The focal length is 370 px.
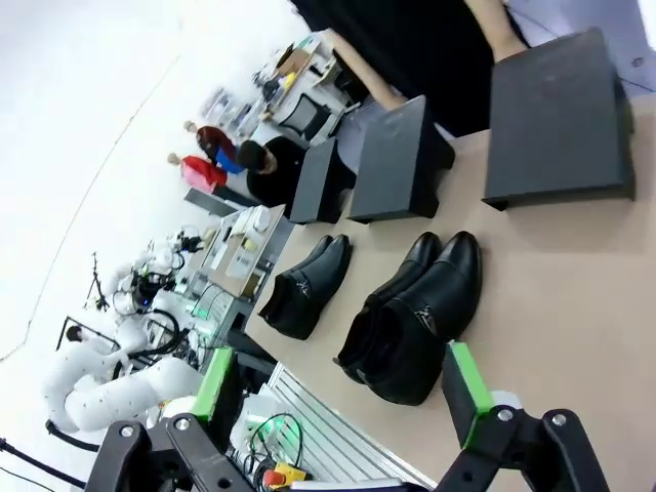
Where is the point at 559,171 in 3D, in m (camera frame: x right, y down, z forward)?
(0.284, -0.101, 0.390)

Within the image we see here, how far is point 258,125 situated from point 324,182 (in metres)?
3.982

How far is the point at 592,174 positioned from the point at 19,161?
5400 mm

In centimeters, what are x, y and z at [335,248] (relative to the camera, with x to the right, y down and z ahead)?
(1.6, -1.1, 86.4)

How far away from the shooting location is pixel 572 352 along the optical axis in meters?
0.342

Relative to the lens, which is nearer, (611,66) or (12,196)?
(611,66)

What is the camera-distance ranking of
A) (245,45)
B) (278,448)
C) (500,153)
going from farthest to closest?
1. (245,45)
2. (278,448)
3. (500,153)

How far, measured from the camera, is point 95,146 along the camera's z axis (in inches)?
160.10

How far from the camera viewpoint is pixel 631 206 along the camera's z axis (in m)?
0.342

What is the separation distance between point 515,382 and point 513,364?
2.4cm

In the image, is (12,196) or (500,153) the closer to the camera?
(500,153)

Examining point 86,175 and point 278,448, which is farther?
point 86,175

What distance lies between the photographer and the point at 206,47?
4846 mm

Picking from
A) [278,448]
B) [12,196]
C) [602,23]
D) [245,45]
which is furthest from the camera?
[245,45]

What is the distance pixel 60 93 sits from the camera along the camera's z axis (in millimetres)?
3704

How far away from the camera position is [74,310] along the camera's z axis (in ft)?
12.851

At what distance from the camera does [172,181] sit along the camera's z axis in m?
4.692

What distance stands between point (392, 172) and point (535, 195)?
0.333 metres

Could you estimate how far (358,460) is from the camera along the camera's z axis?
27.59 inches

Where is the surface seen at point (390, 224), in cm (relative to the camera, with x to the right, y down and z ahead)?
(13.2, -6.2, 79.7)

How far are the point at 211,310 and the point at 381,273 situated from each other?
6.082ft

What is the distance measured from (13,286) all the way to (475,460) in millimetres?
5251

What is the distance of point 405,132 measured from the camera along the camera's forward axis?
2.325ft
